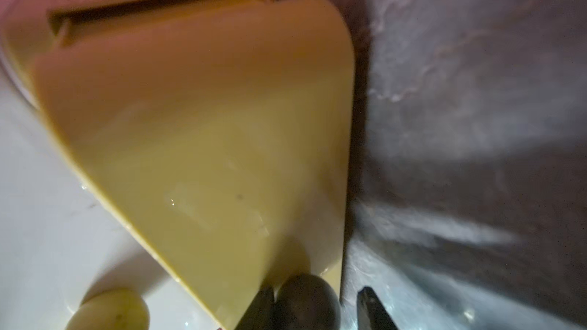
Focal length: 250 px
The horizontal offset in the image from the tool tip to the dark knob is 3 millimeters left.
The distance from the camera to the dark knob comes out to 86 millimeters.
